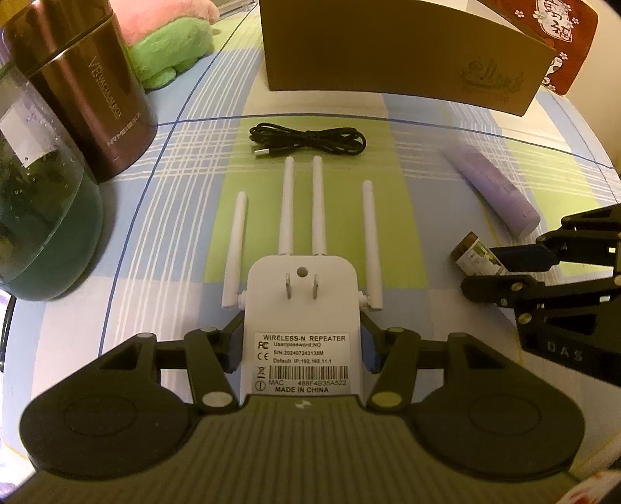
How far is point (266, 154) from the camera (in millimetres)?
234

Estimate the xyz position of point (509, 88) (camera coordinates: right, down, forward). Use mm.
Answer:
(254, -193, 246)

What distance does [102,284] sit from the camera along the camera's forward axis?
7.12 inches

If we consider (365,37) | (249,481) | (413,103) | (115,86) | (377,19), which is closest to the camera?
(249,481)

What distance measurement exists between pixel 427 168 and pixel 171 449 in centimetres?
25.5

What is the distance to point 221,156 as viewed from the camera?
23.9 centimetres

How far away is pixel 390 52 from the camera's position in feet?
0.762

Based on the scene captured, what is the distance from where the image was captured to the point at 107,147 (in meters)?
0.206

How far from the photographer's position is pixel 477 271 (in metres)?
0.164

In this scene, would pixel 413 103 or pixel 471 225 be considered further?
pixel 413 103

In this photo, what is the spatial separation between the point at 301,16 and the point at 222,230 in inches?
8.07

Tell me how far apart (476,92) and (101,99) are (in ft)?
1.270

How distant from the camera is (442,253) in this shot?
192 millimetres

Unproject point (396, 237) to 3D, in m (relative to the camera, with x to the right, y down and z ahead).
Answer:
(0.067, -0.006, 0.198)

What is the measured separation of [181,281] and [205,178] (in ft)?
0.299

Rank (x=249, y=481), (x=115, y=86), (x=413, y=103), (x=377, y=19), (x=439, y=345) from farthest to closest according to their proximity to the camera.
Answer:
(x=413, y=103) > (x=377, y=19) > (x=115, y=86) > (x=439, y=345) > (x=249, y=481)

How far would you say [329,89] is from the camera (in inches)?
11.11

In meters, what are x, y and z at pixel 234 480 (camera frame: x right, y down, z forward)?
(-0.012, 0.040, 0.037)

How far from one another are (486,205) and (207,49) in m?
0.394

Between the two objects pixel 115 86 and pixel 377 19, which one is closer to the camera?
pixel 115 86

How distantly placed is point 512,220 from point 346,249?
13.7 cm

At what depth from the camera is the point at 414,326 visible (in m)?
0.168

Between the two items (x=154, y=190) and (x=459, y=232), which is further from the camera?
(x=154, y=190)
